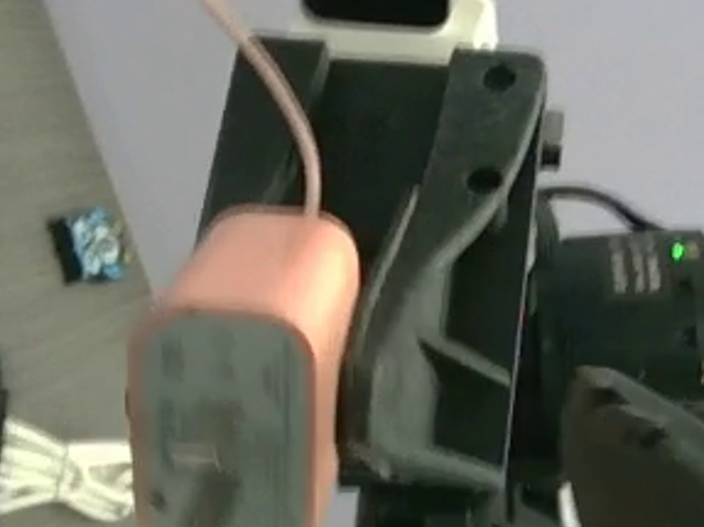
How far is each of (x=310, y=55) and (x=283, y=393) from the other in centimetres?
12.5

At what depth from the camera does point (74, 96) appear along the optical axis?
85.0cm

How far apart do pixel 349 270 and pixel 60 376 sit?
59.0cm

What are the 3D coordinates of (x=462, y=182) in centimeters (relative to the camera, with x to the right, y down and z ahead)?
(2.3, -1.7, 22.4)

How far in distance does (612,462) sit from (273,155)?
0.413ft

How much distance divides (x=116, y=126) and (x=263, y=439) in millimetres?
792

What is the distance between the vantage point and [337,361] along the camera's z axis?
162 mm

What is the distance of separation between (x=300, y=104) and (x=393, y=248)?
6.3 centimetres

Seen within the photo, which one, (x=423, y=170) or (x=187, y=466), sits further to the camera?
(x=423, y=170)

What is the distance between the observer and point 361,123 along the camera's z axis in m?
0.256

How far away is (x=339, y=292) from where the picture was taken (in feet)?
0.545

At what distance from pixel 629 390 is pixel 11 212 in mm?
663

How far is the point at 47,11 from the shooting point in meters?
0.853

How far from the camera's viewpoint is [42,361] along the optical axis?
71.6 centimetres

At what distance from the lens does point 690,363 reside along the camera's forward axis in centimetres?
30.6

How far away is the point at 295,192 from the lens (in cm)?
23.5

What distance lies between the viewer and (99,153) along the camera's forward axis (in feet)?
2.822

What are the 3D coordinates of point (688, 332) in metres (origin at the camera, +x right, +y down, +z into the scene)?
(0.096, 0.020, 0.308)

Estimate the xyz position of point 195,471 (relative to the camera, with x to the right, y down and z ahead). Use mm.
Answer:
(-24, 31, 159)
